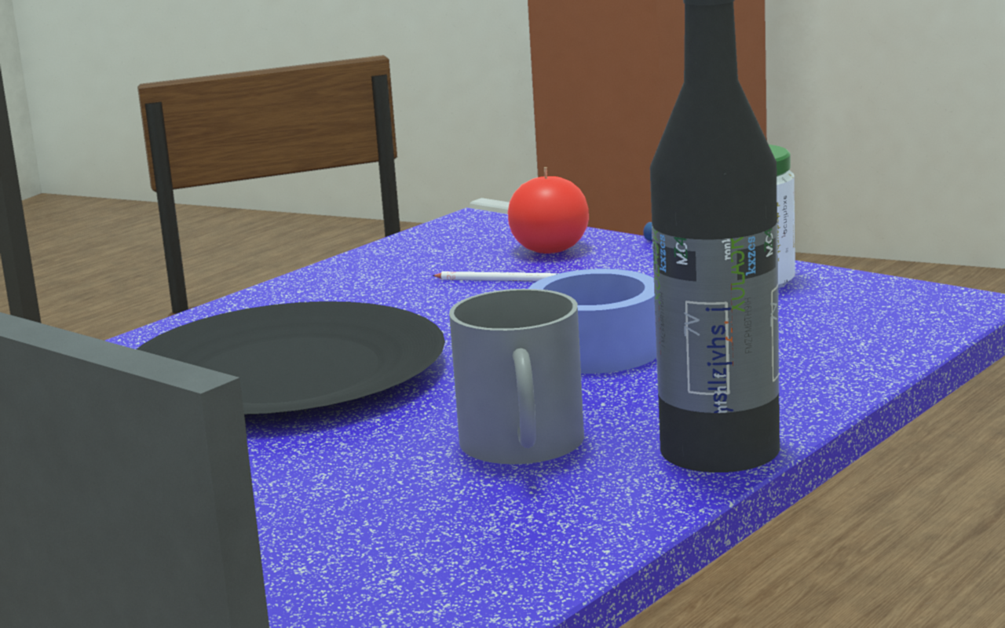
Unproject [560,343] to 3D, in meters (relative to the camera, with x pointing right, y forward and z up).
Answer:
(0.036, 1.067, -0.018)

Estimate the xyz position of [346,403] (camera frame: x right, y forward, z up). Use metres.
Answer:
(-0.110, 1.199, -0.063)

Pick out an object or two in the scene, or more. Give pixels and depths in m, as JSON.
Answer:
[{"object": "pen", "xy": [492, 276], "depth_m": 1.446}, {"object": "mug", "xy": [517, 375], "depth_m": 1.032}]

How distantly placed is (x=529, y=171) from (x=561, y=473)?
379.7cm

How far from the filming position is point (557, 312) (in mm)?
1119

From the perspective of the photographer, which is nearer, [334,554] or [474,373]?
[334,554]

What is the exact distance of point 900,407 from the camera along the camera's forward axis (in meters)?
1.160

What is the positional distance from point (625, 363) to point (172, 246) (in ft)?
5.705

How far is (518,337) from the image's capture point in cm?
105.3

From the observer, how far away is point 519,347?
1.056 metres

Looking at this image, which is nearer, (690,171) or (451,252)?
(690,171)

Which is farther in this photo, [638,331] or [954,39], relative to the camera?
[954,39]

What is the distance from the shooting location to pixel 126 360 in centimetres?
69.9

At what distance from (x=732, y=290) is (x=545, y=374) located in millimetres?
133

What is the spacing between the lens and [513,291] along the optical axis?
112.7cm

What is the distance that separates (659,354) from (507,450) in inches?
4.55

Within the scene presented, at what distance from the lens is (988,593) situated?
2.727 meters

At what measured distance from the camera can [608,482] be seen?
41.19 inches
